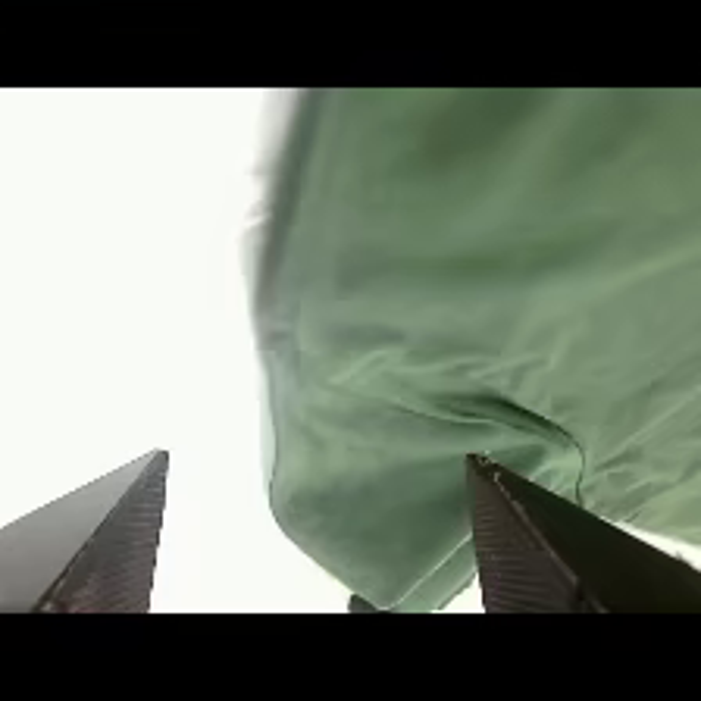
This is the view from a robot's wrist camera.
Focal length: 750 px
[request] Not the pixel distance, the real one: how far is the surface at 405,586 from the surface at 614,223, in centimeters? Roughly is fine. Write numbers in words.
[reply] Nineteen centimetres.
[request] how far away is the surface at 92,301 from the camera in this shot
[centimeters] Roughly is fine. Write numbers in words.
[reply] Nineteen centimetres.
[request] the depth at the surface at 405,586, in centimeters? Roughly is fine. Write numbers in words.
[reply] Thirty-five centimetres.
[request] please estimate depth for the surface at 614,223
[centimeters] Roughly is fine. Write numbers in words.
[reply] Twenty-five centimetres.
